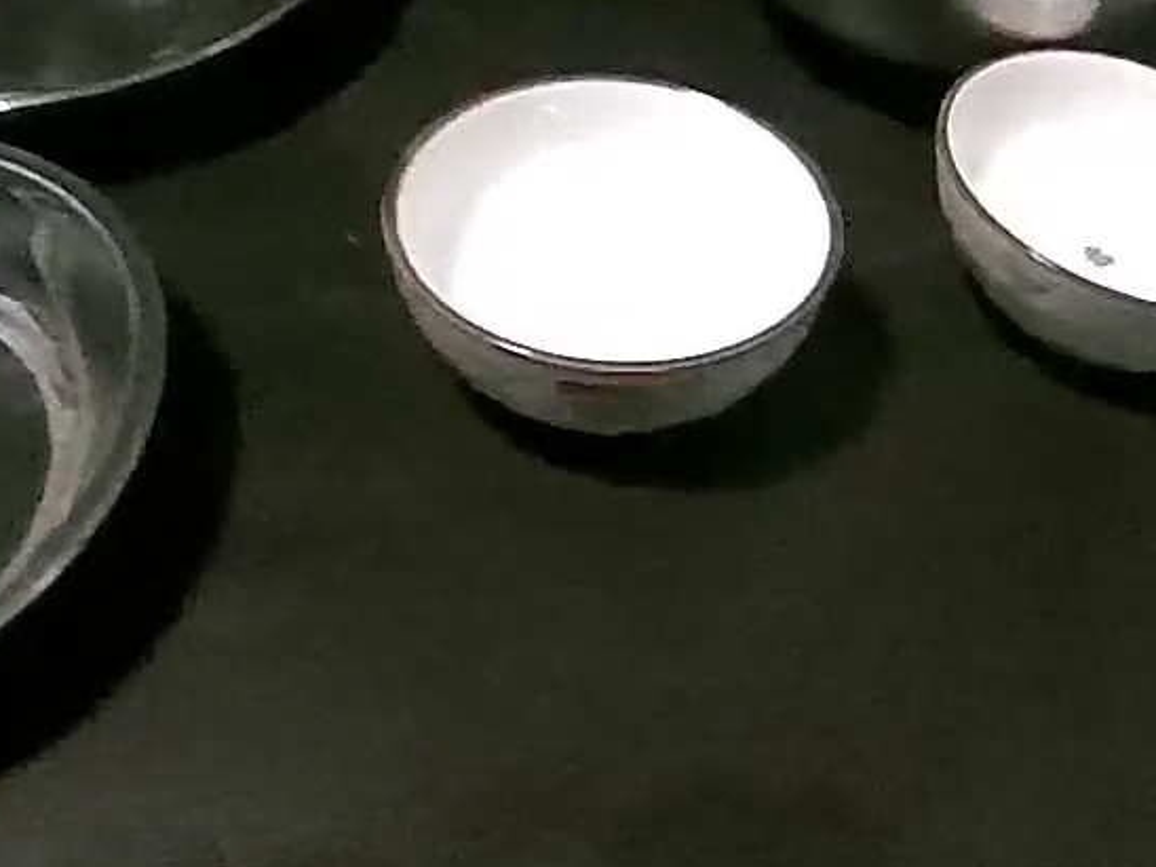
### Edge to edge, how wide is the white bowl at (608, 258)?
approximately 8.7 cm

